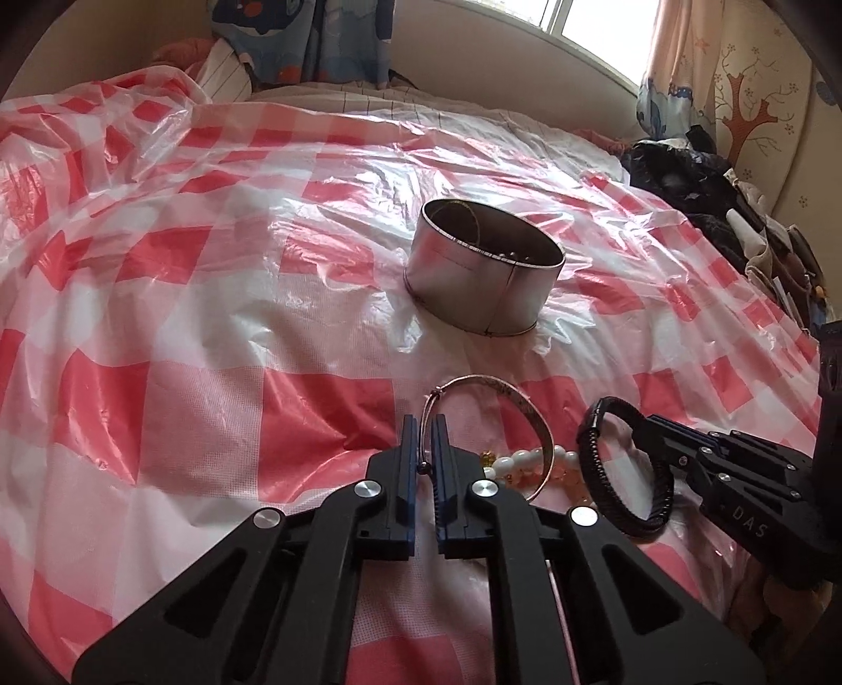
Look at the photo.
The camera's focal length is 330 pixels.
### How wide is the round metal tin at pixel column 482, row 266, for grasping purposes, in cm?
It's about 8.8 cm across.

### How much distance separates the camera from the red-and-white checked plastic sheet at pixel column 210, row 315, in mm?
I'd say 129 mm.

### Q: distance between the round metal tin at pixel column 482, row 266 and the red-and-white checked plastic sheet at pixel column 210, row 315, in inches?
About 5.4 in.

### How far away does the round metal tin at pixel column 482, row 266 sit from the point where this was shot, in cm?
Maybe 16.2 cm.

